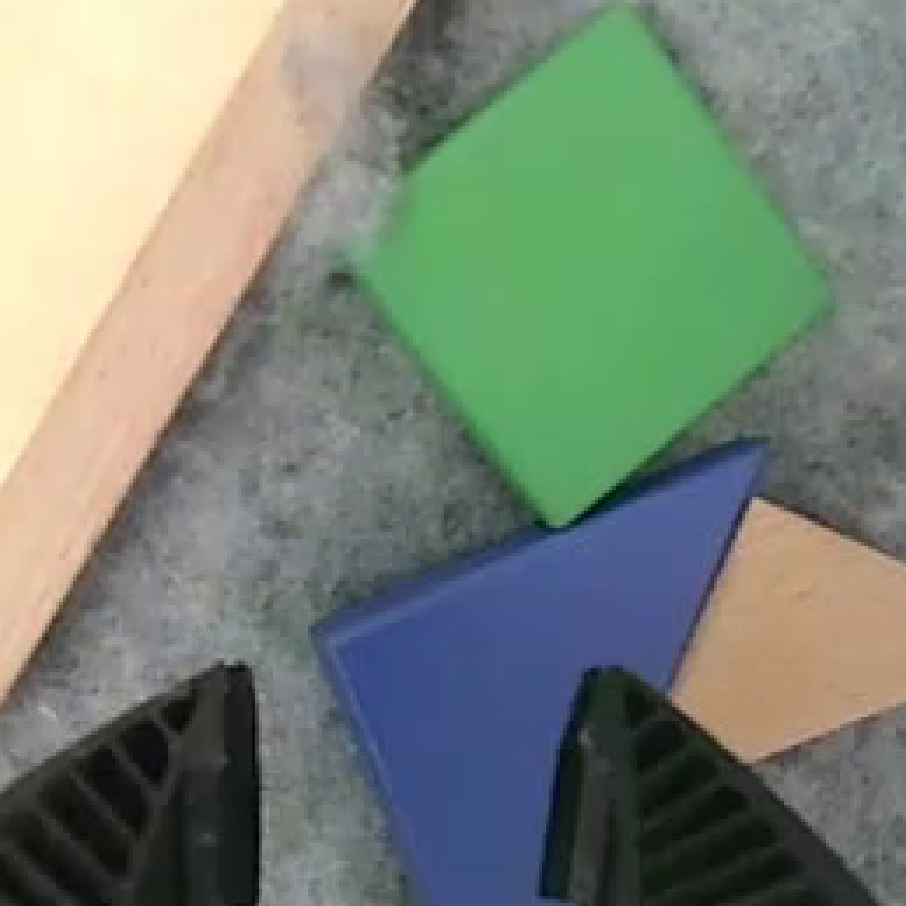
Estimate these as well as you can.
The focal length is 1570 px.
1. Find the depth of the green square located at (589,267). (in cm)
15.1 centimeters
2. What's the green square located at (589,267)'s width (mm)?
35 millimeters
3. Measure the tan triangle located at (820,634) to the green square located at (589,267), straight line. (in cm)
4.3 centimeters
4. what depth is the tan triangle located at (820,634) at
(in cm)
15.6 centimeters
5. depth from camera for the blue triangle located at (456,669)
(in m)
0.153 meters
